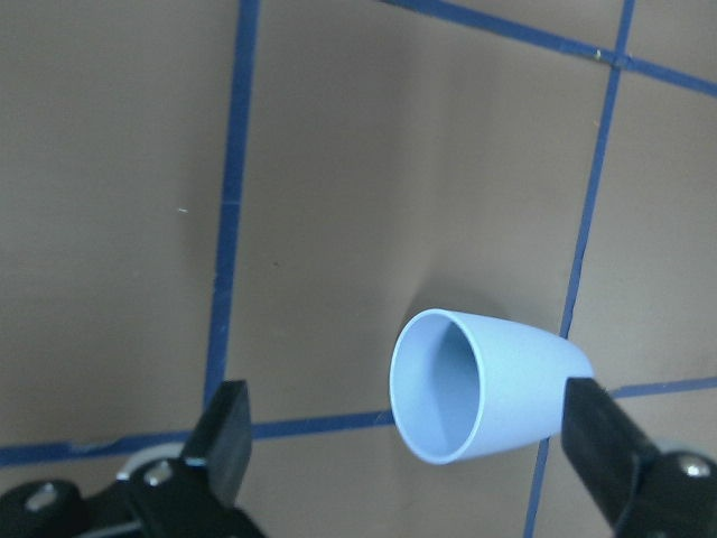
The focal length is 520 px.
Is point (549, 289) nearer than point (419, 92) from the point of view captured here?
No

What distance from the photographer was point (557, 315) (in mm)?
380

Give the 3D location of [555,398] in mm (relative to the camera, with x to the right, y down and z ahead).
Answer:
(107, 75, 298)

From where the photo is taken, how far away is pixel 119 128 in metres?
0.247

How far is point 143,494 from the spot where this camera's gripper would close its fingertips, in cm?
8.3

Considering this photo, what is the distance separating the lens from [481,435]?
0.275 metres

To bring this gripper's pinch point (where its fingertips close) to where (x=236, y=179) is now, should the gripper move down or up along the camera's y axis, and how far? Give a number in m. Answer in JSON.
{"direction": "up", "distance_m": 0.084}

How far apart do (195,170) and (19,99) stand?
7.9 centimetres

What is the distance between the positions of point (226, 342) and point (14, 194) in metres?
0.122

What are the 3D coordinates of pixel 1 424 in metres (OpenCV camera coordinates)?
(-0.175, 0.075, 0.250)

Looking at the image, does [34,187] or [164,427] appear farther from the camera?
[164,427]

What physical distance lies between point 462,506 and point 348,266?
7.94 inches

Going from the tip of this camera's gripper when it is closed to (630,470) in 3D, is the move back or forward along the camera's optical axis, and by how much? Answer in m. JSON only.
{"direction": "back", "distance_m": 0.051}

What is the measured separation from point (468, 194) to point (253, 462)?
207 mm

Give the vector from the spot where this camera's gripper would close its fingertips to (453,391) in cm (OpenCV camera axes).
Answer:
(4.4, 4.1, 17.8)

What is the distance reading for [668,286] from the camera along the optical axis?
0.422 meters

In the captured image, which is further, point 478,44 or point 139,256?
point 478,44

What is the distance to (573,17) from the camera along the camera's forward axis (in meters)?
0.338

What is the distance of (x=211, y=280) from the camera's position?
277mm

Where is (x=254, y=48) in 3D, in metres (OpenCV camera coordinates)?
(-0.057, -0.110, 0.264)

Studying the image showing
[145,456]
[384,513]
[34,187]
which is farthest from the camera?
[384,513]

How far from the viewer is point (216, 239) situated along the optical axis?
274 millimetres

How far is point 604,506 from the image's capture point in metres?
0.119

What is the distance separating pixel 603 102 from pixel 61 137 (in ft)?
1.084

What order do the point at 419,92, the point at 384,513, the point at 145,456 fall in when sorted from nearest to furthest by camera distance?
the point at 145,456
the point at 419,92
the point at 384,513

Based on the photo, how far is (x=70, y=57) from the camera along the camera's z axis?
23.4cm

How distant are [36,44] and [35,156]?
0.048 m
